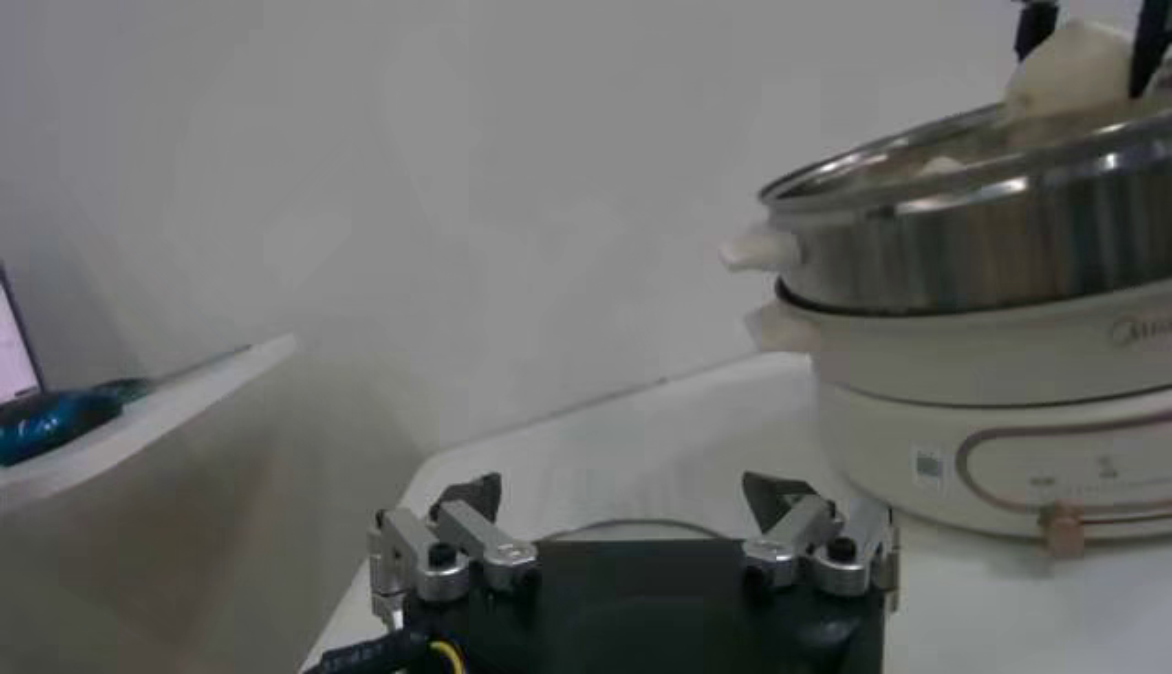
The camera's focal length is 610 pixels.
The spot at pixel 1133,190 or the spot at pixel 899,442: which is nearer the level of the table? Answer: The spot at pixel 899,442
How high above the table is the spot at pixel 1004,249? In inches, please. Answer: Around 6.9 inches
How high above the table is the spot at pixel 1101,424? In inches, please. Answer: Around 3.1 inches
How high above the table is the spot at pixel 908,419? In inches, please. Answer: Around 3.2 inches
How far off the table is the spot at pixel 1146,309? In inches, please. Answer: Around 5.2 inches
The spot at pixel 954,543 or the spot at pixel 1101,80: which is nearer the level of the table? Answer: The spot at pixel 954,543
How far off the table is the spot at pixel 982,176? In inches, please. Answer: Around 8.3 inches
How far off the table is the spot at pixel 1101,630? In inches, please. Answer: Around 0.0 inches
